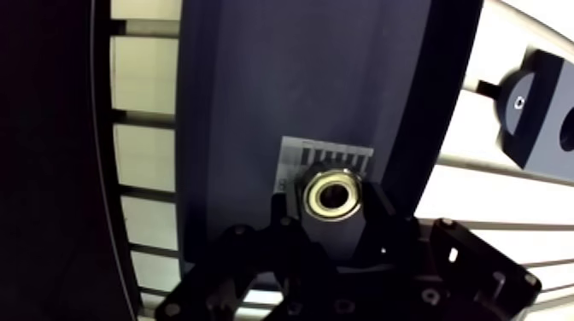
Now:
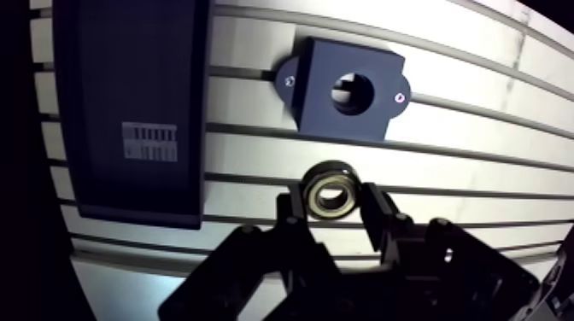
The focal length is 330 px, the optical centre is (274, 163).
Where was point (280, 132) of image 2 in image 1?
[477, 163]
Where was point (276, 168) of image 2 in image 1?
[466, 208]
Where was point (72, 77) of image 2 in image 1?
[202, 47]
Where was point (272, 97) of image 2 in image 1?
[491, 119]
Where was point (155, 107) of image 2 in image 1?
[348, 116]
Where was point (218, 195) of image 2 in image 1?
hidden
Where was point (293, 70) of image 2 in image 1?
[526, 89]
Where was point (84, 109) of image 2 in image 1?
[211, 108]
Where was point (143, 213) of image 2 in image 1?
hidden
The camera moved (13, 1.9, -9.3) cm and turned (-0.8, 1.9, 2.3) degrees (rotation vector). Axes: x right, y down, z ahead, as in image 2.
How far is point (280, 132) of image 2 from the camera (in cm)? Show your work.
Match in image 1: (477, 163)
Lens distortion: too large to triangulate
Depth ≈ 29.2 cm
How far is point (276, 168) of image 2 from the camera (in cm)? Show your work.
Match in image 1: (466, 208)
Lens distortion: too large to triangulate
Depth ≈ 30.2 cm
